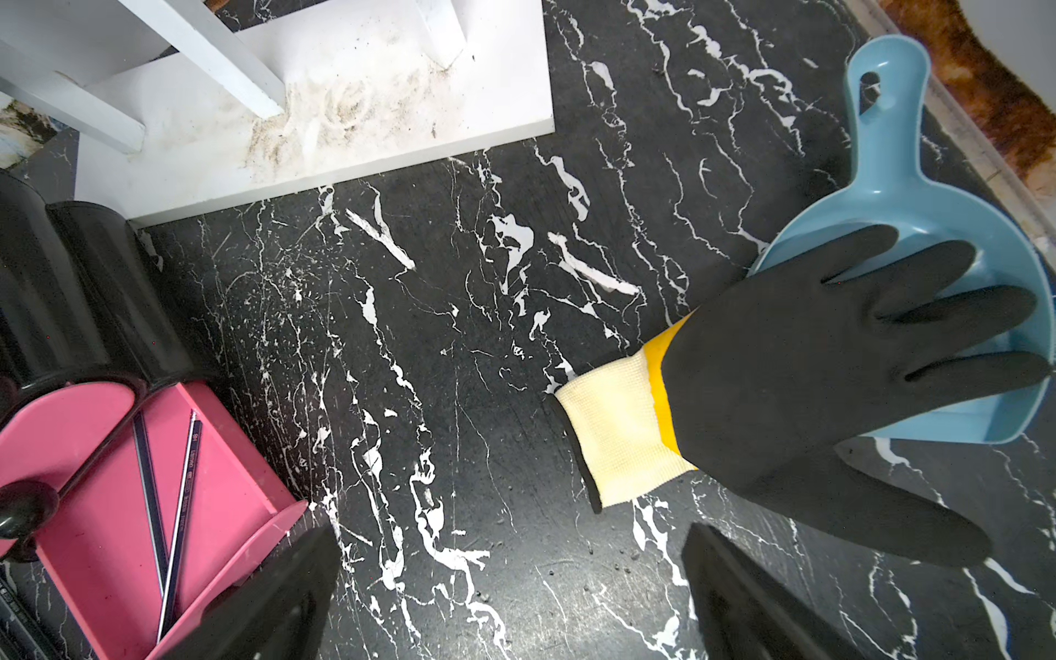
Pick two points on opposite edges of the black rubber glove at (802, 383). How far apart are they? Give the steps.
True size ≈ 14.1 cm
Opposite edges: (780, 513), (828, 243)
Size in pixels = sqrt((828 - 780)^2 + (513 - 243)^2) = 274 px
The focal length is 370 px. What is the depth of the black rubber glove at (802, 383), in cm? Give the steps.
Depth = focal length * true size / size in pixels = 370 * 14.1 / 274 = 19.0 cm
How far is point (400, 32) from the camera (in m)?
0.301
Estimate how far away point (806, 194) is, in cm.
23.5
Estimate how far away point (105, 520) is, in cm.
30.4
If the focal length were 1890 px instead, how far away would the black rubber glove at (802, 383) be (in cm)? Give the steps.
Depth = focal length * true size / size in pixels = 1890 * 14.1 / 274 = 97.3 cm
